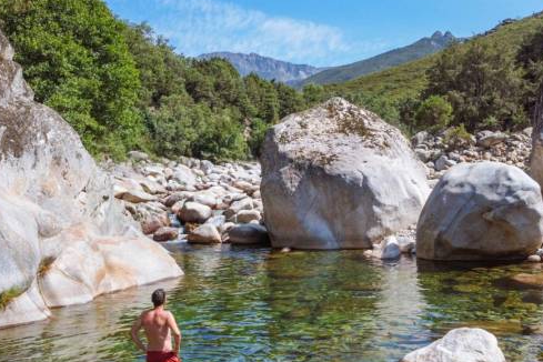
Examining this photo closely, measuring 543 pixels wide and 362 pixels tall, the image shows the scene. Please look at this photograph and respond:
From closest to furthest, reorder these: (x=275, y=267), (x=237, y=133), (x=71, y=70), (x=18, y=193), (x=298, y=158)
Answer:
(x=18, y=193) → (x=275, y=267) → (x=298, y=158) → (x=71, y=70) → (x=237, y=133)

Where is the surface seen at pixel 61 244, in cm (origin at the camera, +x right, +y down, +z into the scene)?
(-567, 172, 1552)

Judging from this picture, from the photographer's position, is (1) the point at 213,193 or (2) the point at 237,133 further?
(2) the point at 237,133

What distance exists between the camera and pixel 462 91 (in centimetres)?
5712

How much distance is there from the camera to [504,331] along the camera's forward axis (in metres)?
11.6

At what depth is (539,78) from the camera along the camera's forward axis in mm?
57668

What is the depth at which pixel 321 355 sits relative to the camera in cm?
1042

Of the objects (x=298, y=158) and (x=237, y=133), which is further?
(x=237, y=133)

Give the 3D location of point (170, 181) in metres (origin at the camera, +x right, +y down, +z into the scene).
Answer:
(-7.05, 0.04, 40.15)

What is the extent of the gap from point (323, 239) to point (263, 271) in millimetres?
4720

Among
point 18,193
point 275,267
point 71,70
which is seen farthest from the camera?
point 71,70

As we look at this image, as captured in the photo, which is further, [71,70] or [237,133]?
[237,133]

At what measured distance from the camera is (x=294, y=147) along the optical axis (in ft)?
79.6

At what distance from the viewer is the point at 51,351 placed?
35.9 ft

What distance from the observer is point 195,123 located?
56.9 meters

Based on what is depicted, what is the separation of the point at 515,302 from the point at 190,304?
7.98 m

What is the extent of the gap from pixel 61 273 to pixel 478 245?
12.8 meters

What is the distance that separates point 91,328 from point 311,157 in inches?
516

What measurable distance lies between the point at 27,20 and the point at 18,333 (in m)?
24.8

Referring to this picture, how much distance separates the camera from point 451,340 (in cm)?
947

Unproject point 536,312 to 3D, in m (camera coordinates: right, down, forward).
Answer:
(5.91, 2.93, 12.94)

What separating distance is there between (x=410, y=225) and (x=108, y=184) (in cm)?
1191

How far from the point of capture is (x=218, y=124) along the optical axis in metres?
57.6
